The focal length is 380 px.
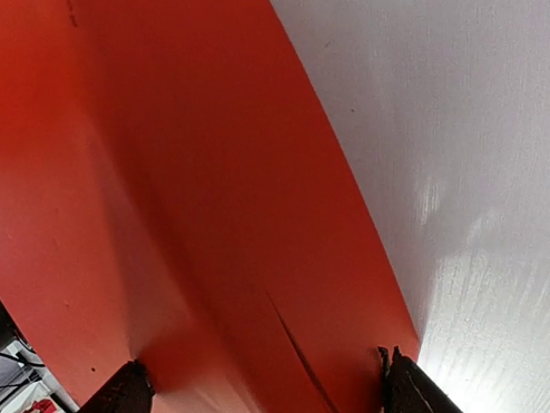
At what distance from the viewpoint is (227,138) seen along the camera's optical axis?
7.3cm

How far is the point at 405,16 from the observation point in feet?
0.257

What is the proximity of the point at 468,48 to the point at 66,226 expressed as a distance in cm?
10.2

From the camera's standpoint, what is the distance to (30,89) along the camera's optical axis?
2.64 inches

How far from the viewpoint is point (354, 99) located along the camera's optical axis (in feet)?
0.314

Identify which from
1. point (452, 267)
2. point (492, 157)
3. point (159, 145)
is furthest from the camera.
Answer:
point (452, 267)

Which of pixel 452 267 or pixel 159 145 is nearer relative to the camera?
pixel 159 145

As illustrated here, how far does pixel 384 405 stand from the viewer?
9.4cm

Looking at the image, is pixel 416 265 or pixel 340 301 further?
pixel 416 265

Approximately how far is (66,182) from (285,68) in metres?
0.058

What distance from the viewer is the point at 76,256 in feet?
0.273

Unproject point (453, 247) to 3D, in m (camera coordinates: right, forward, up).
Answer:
(0.051, 0.102, -0.012)

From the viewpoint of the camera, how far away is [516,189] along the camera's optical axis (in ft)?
0.279

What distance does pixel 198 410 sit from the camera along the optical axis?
0.084m

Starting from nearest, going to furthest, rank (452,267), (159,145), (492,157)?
(159,145) → (492,157) → (452,267)

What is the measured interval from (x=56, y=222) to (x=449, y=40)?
0.103m

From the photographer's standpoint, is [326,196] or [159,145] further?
[326,196]

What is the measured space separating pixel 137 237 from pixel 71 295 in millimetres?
50

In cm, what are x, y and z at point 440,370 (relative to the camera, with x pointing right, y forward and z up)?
(6.3, 12.8, -6.3)

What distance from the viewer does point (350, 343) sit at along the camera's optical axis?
3.52 inches

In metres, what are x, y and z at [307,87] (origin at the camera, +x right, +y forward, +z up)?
(0.009, 0.097, 0.031)

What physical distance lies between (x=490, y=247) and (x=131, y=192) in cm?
9.3

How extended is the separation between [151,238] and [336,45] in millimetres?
65
